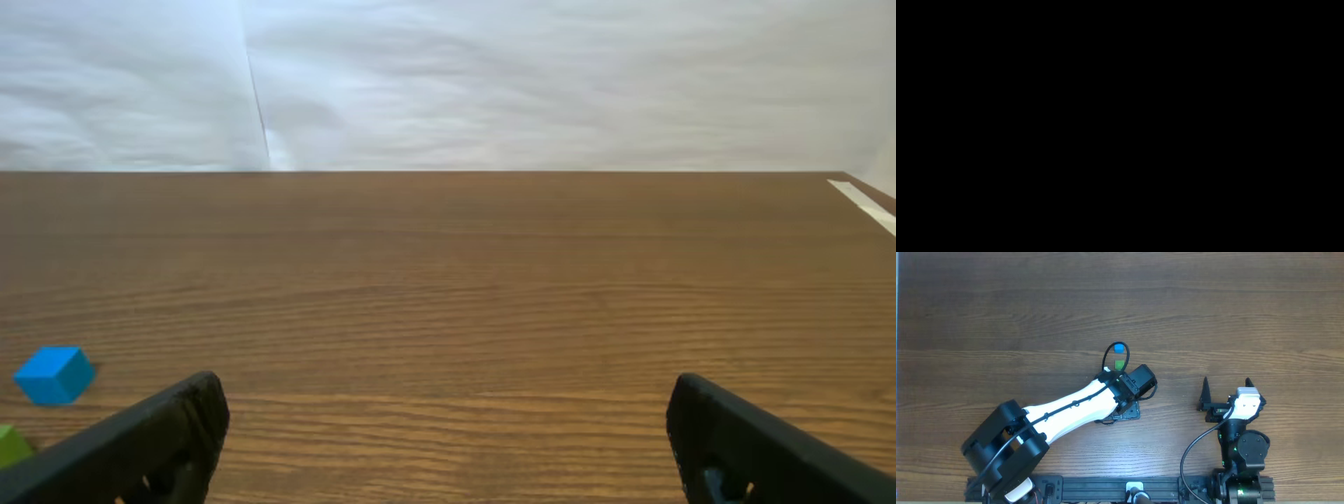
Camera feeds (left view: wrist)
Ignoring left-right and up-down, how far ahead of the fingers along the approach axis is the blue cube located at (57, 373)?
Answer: Roughly 14 centimeters
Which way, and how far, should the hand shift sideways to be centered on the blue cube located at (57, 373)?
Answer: 25 centimeters to the left
